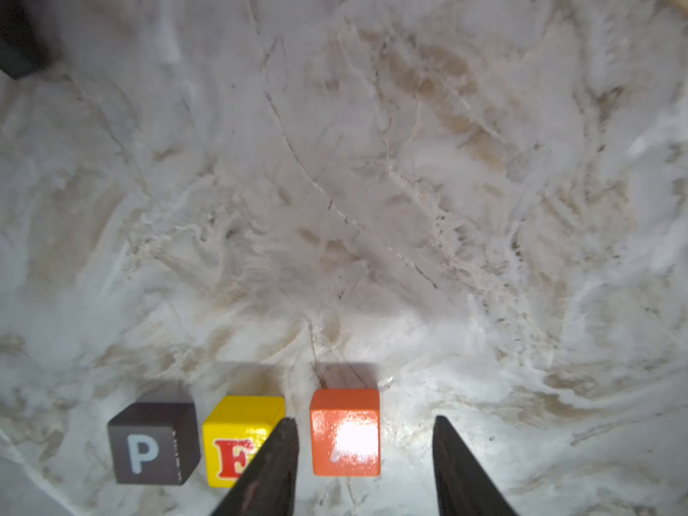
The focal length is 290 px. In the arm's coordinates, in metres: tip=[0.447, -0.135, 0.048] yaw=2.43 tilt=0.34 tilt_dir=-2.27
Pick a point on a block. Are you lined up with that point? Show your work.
Block: at (344, 409)
Spot straight below the gripper: (367, 375)
Error right in the image ≈ -0.010 m
Error up in the image ≈ -0.007 m
Image right, in the arm's axes = (cos(yaw), sin(yaw)) = (cos(2.43), sin(2.43)) = (-0.757, 0.653)
Image up, in the arm's axes = (-sin(yaw), cos(yaw)) = (-0.653, -0.757)
Move = error right · image right + error up · image up = -0.010 · (-0.757, 0.653) + (-0.007) · (-0.653, -0.757) = (0.012, -0.001) m
New position = tip + move = (0.447, -0.135) + (0.012, -0.001) = (0.459, -0.136) m
Distance to move = √(0.012² + (-0.001)²) = 0.012 m
Lined up (within 0.02 m)? 0.012 < 0.02, so yes
